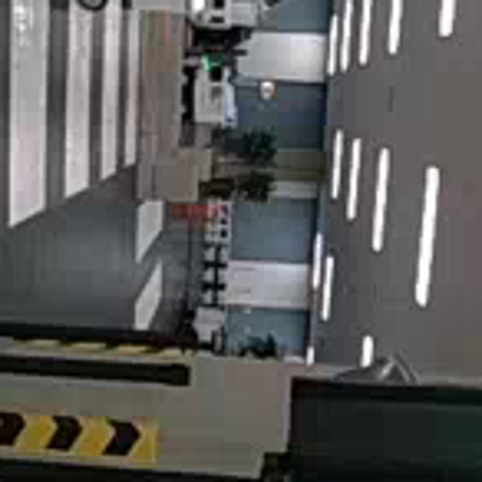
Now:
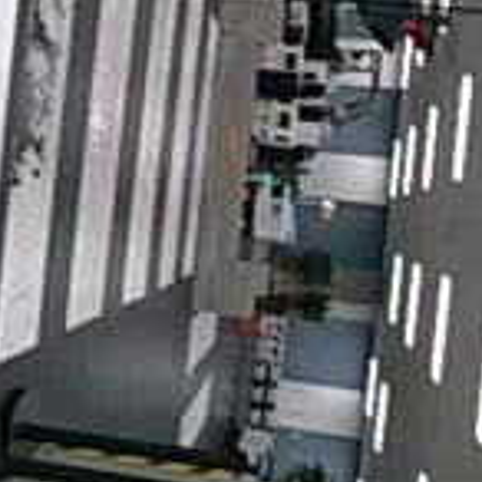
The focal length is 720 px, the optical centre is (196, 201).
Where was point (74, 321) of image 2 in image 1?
[17, 217]
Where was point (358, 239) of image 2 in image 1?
[298, 118]
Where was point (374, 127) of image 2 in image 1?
[310, 2]
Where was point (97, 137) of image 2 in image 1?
[23, 26]
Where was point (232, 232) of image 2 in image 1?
[173, 119]
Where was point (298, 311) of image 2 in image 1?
[243, 193]
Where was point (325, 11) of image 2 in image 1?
out of view
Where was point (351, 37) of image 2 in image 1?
out of view
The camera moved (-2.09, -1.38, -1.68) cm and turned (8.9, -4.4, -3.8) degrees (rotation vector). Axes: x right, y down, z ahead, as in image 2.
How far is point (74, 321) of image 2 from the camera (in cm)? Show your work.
In image 1: (17, 217)
Lens distortion: small
With the camera's turn undone = (17, 217) rotated by (-8.9, 4.4, 3.8) degrees = (68, 319)
Shift in x = 68 − 74 = -6 px, too small to triangulate
Depth ≈ 331.0 cm
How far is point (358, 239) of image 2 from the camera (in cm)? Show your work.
In image 1: (298, 118)
Lens distortion: small
With the camera's turn undone = (298, 118) rotated by (-8.9, 4.4, 3.8) degrees = (356, 239)
Shift in x = 356 − 358 = -2 px, too small to triangulate
Depth ≈ 1467.9 cm
